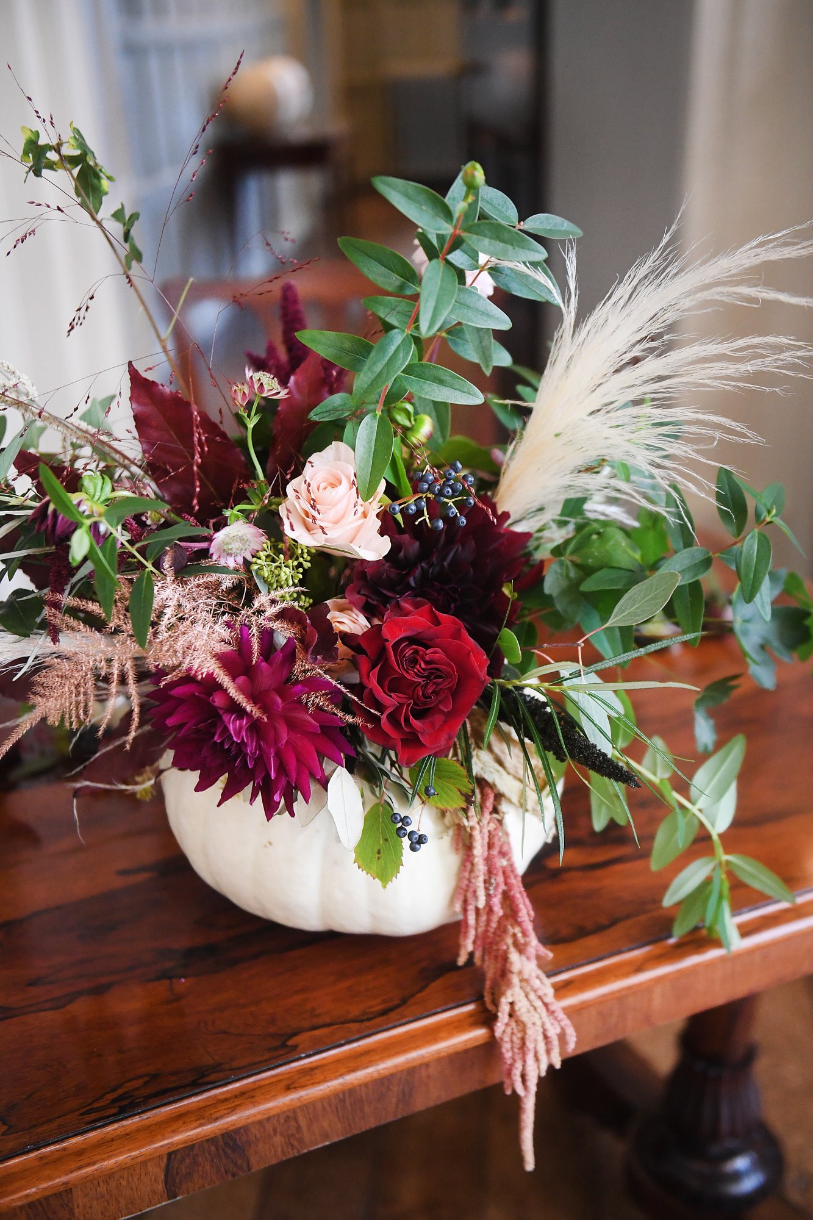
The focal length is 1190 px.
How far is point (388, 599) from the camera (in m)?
0.671
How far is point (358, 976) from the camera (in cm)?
76.7
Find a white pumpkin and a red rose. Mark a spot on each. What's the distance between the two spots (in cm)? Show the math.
White pumpkin: pixel (324, 865), depth ≈ 72.3 cm
Red rose: pixel (419, 678), depth ≈ 63.6 cm
Offset in the image plane ≈ 13.1 cm
Depth offset = 72.3 − 63.6 = 8.7 cm
Total distance = √(offset in the image plane² + depth offset²) = √(13.1² + 8.7²) = 15.7 cm
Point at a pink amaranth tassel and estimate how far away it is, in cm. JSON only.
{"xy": [509, 961], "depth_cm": 73.6}
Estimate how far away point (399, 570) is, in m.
0.675
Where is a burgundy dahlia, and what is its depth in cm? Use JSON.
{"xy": [253, 737], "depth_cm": 63.1}
